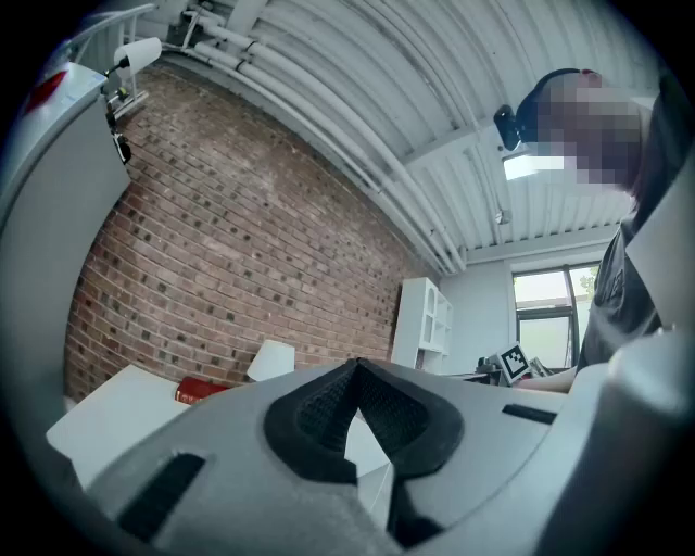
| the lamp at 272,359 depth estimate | 24.4 inches. |
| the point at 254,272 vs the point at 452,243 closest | The point at 254,272. |
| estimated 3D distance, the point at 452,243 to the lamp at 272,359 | 82.8 inches. |
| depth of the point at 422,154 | 46.2 inches. |
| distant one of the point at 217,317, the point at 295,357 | The point at 295,357. |
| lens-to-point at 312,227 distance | 42.8 inches. |
